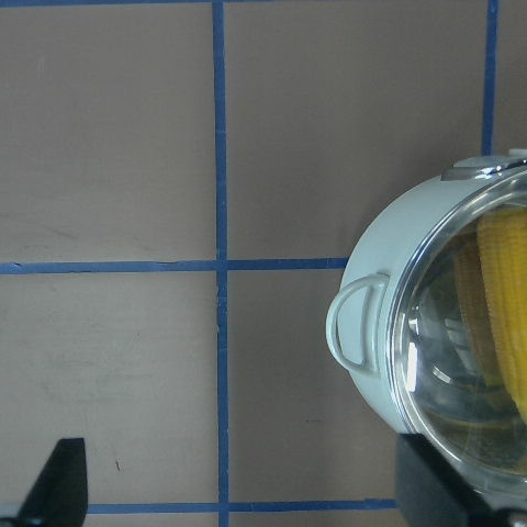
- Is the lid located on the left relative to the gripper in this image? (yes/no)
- no
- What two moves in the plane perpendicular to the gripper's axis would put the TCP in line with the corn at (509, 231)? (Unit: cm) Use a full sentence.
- Aligning the claw with the corn at (509, 231) in the gripper frame takes 22.0 cm to the right and 6.0 cm up.
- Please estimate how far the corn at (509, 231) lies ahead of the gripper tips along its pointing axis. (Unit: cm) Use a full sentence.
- The gripper's remaining advance to be level with the corn at (509, 231) is 22.3 cm.
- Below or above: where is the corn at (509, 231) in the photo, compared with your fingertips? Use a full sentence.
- The corn at (509, 231) appears above the fingertips in the photo.
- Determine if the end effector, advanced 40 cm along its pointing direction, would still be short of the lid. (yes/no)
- no
